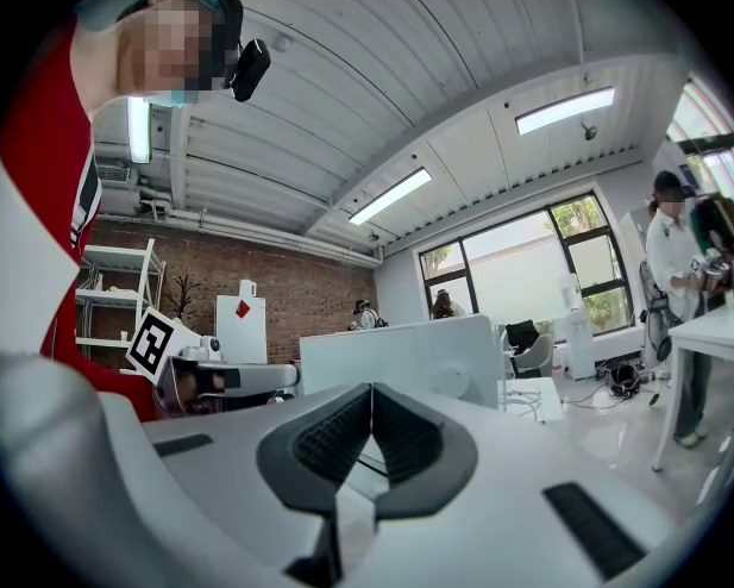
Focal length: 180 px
[request] depth of the surface at column 528, row 381
[m]
[reply] 0.45
[request] Please determine how far apart the surface at column 351, row 185 and the surface at column 528, row 381 are. [m]
[reply] 2.36
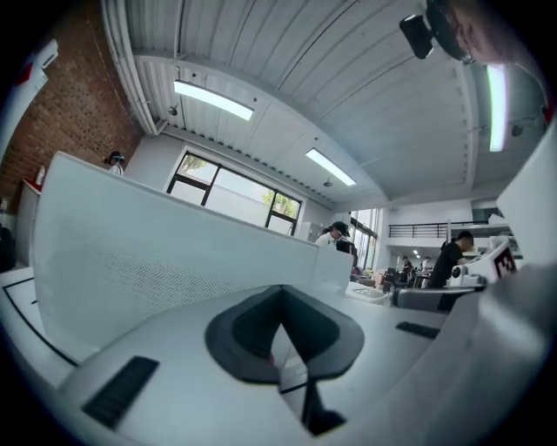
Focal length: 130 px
[request] depth of the surface at column 346, row 249
[m]
[reply] 4.06
[request] Please determine how far apart the surface at column 301, row 135 and the surface at column 289, row 155 are. [m]
[reply] 0.64
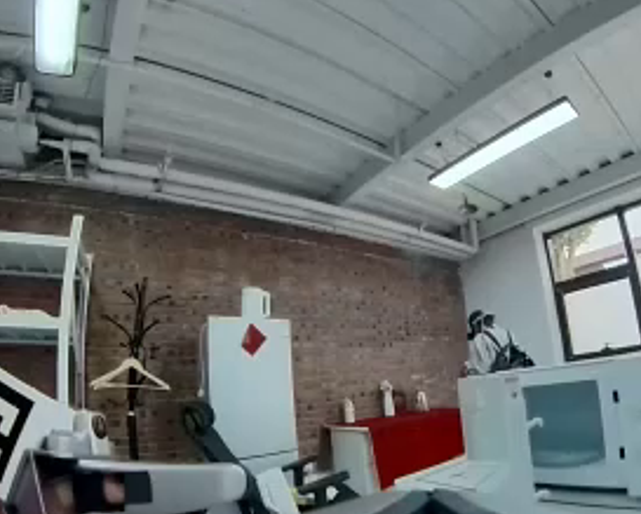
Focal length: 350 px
[request] depth of the surface at column 595, row 137
[m]
[reply] 2.41
[request] Please determine how far apart the surface at column 149, row 188 and the surface at column 595, row 137 are. [m]
[reply] 3.53
